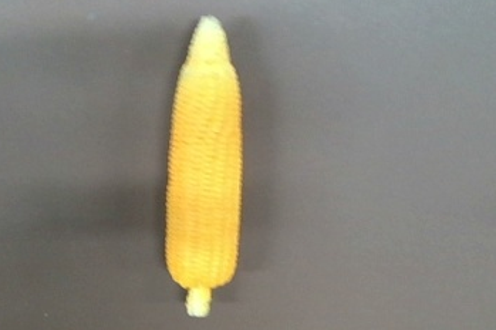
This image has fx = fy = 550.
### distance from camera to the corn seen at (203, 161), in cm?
34.6 centimetres from the camera.

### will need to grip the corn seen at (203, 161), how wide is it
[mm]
I'd say 48 millimetres.

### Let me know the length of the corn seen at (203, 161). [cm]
Maybe 20.6 centimetres.

